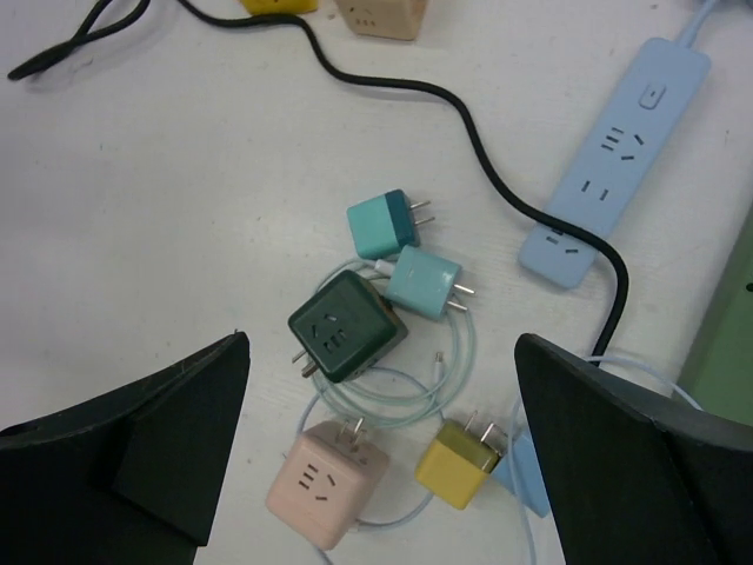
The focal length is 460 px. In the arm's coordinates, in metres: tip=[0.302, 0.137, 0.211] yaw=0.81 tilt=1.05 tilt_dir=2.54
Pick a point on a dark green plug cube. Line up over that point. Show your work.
Dark green plug cube: pixel (346, 326)
Spot straight below the gripper: (453, 353)
Gap right in the picture ≈ -0.062 m
Gap up in the picture ≈ 0.017 m
Picture right, in the arm's axes = (cos(yaw), sin(yaw)) = (cos(0.81), sin(0.81)) = (0.689, 0.724)
Picture up, in the arm's axes = (-sin(yaw), cos(yaw)) = (-0.724, 0.689)
Move = gap right × picture right + gap up × picture up = -0.062 × (0.689, 0.724) + 0.017 × (-0.724, 0.689) = (-0.055, -0.033) m
New position = tip + move = (0.302, 0.137) + (-0.055, -0.033) = (0.247, 0.104) m
Distance to move = √((-0.055)² + (-0.033)²) = 0.064 m
Lined up before moving (within 0.02 m)? 0.064 ≥ 0.02, so no
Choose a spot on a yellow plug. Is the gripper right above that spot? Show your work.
Yellow plug: pixel (459, 462)
Spot straight below the gripper: (453, 353)
Gap right in the picture ≈ 0.005 m
Gap up in the picture ≈ -0.071 m
Picture right, in the arm's axes = (cos(yaw), sin(yaw)) = (cos(0.81), sin(0.81)) = (0.689, 0.724)
Picture up, in the arm's axes = (-sin(yaw), cos(yaw)) = (-0.724, 0.689)
Move = gap right × picture right + gap up × picture up = 0.005 × (0.689, 0.724) + (-0.071) × (-0.724, 0.689) = (0.055, -0.045) m
New position = tip + move = (0.302, 0.137) + (0.055, -0.045) = (0.357, 0.092) m
Distance to move = √(0.055² + (-0.045)²) = 0.071 m
Lined up (within 0.02 m)? 0.071 ≥ 0.02, so no
